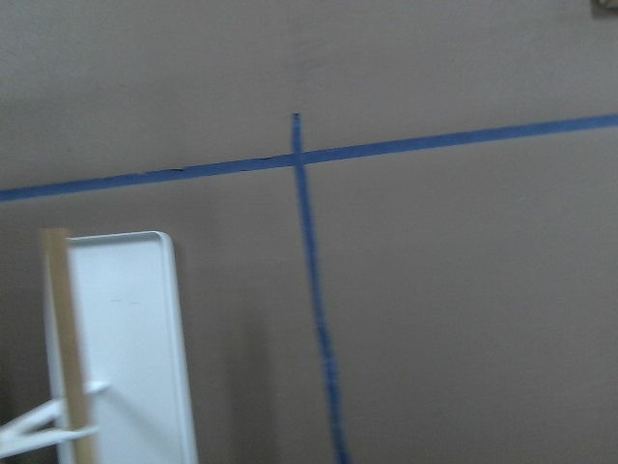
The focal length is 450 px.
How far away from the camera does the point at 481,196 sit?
358mm

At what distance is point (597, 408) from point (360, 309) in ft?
0.639

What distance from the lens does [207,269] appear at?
0.373m

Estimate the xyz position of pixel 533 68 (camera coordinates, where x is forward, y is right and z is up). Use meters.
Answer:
(0.360, 0.180, 0.133)

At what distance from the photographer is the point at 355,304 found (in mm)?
362

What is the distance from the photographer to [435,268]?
1.174ft

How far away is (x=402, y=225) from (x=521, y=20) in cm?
19.2

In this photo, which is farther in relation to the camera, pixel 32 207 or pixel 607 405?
pixel 32 207

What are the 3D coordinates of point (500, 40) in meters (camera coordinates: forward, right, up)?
(0.363, 0.155, 0.157)

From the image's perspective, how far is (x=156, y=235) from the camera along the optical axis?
37.6cm

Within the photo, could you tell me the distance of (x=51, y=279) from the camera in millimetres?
270

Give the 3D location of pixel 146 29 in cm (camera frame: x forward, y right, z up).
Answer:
(38.8, -14.1, 17.8)

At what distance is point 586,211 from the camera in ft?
1.150

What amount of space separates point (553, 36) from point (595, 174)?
0.380 ft

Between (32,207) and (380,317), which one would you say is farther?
(32,207)

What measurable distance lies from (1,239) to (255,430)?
0.273 meters

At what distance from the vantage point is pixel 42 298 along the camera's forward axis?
1.256 ft

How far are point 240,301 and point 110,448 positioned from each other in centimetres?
16.3

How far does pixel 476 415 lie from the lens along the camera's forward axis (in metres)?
0.350

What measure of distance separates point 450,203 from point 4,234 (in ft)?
1.246
